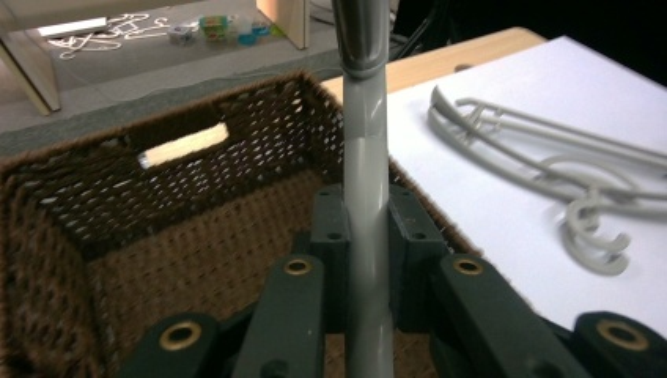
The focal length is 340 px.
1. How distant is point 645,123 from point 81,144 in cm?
72.5
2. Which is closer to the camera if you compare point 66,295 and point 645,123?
point 66,295
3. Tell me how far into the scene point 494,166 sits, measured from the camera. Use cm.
43.1
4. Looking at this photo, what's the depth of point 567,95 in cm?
55.3
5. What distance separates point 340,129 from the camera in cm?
31.5
